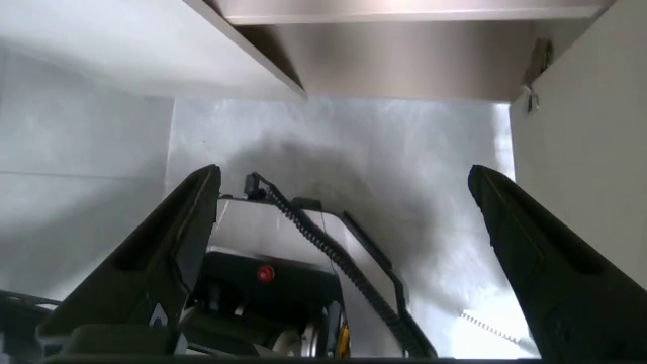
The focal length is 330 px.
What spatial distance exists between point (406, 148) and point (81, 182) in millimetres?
703

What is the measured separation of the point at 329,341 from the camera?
565mm

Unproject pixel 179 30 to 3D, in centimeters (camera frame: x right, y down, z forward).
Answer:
(-16.7, -17.5, 38.7)

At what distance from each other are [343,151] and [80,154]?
56.3 cm

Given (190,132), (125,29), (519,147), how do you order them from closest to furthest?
(125,29)
(519,147)
(190,132)

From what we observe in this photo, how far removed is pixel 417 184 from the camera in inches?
28.17

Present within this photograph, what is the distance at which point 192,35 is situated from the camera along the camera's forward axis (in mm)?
397

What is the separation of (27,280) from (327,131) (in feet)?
2.206

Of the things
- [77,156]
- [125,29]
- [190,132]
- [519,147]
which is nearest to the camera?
[125,29]

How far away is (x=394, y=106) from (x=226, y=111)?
0.430 metres

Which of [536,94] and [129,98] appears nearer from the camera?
[536,94]

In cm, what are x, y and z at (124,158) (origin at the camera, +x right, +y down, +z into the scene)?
(-47.4, -5.2, 79.3)

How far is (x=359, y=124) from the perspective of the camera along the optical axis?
76.2cm

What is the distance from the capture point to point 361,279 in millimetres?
509

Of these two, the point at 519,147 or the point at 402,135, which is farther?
the point at 402,135

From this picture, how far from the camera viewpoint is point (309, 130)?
0.798m

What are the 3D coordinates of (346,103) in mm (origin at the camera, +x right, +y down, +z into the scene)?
(56, -178, 775)

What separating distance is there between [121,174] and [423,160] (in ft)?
2.310

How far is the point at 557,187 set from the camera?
390mm

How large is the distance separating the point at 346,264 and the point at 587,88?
36.5 cm

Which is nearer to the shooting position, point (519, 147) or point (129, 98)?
point (519, 147)

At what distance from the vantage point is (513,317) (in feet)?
2.137

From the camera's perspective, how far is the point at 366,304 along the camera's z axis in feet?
1.687
